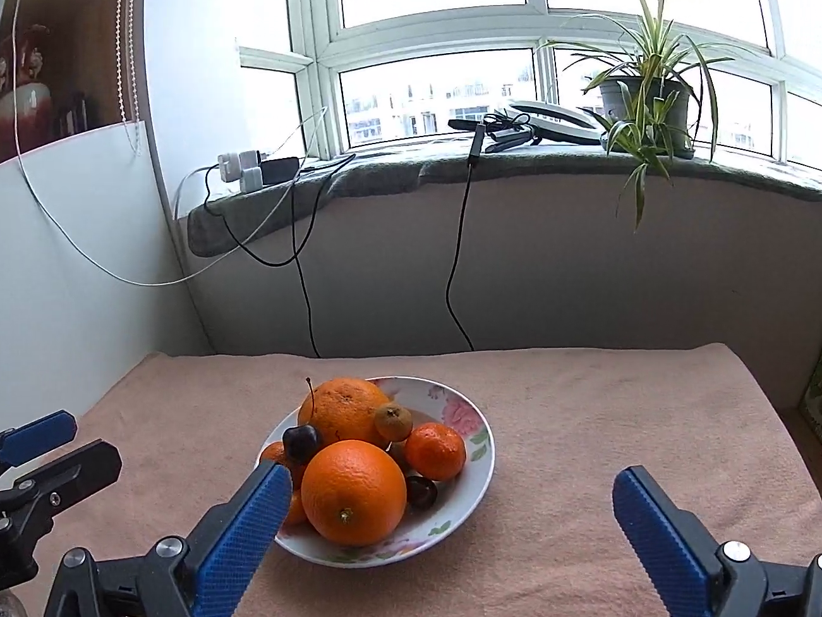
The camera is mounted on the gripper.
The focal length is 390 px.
In this image, the depth of the potted plant is roughly 31.8cm.
The physical width of the brownish small fruit comes out to 2.6cm.
The depth of the white floral bowl is 25.7cm.
The distance of the brownish small fruit at x=393, y=421 from the dark cherry at x=301, y=442 is about 6.2cm.
Measured from the camera, the dark cherry is 23.1cm away.
